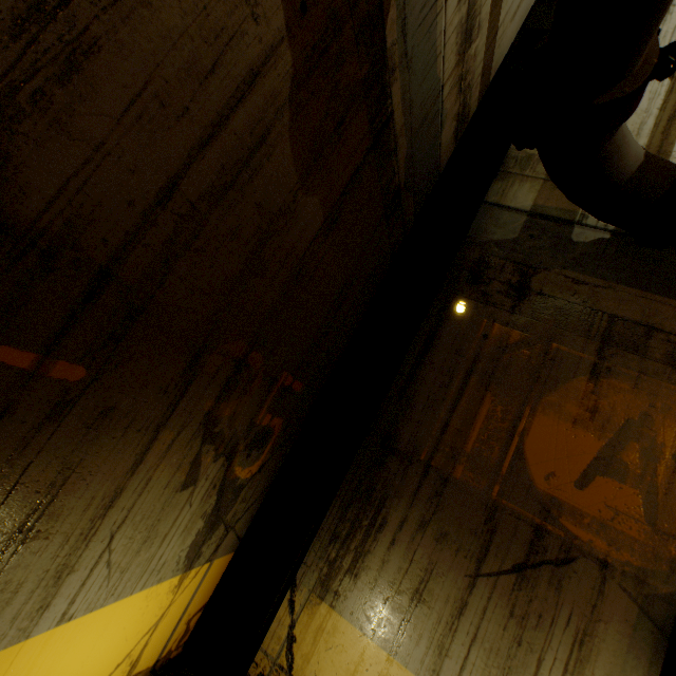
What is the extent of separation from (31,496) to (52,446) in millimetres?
186

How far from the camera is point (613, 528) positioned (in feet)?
7.94

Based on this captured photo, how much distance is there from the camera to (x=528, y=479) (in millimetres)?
2646

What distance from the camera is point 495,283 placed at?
327cm

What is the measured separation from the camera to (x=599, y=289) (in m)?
3.02

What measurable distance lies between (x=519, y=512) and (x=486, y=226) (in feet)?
8.75

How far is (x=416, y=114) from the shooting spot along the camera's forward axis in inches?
100

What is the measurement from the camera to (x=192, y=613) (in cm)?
254

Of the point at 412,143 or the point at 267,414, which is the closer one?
the point at 267,414

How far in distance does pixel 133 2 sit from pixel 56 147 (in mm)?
421

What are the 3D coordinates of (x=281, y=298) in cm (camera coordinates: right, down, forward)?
(-32, -23, 194)

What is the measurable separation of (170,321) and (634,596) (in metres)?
3.34

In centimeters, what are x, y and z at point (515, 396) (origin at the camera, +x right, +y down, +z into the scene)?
(151, 50, 288)

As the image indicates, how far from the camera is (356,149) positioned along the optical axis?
202cm

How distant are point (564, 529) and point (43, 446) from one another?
315cm

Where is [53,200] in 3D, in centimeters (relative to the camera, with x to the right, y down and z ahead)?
(-74, -36, 88)

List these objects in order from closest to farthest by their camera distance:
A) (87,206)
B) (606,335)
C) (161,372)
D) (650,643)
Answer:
1. (87,206)
2. (161,372)
3. (650,643)
4. (606,335)

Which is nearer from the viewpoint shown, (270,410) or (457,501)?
(270,410)

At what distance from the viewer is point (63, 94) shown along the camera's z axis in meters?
0.81

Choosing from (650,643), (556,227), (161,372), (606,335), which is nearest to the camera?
(161,372)

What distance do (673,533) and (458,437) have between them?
1.48m

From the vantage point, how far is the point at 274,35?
124 centimetres

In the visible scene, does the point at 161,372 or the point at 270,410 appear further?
the point at 270,410
